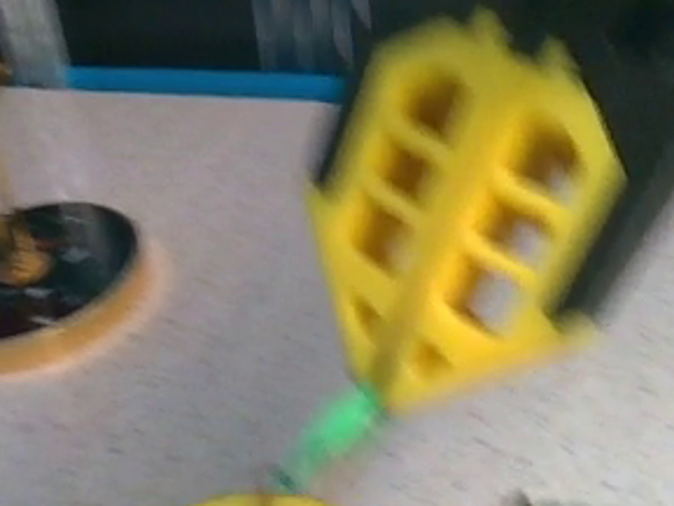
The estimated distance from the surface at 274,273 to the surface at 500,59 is 17 inches.
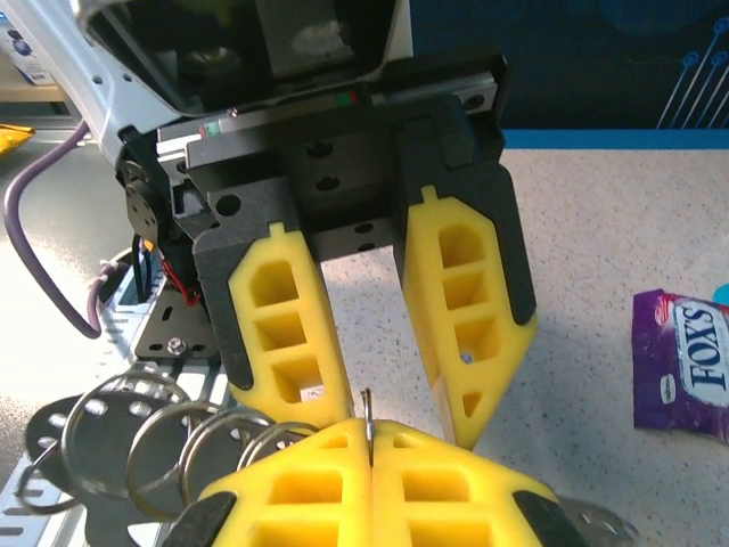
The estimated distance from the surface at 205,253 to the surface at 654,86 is 28 inches.
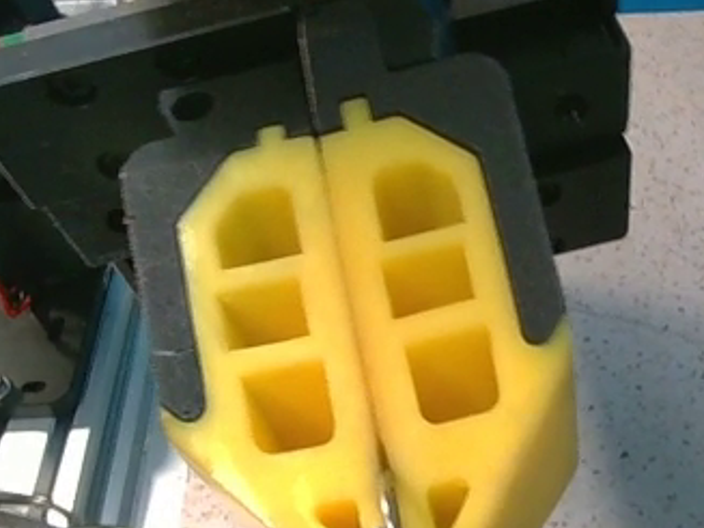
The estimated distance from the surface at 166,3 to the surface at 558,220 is 3 inches.
